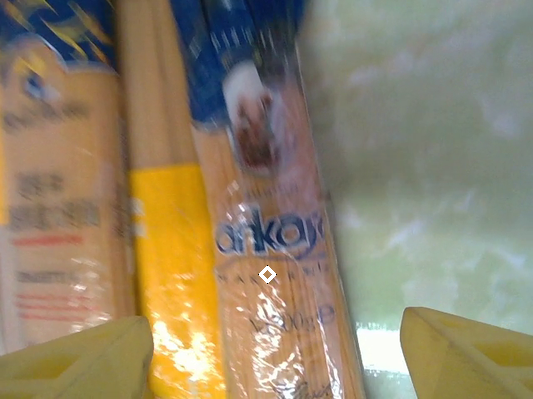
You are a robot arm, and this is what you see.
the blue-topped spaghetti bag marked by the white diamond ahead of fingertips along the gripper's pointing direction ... 5.7 cm
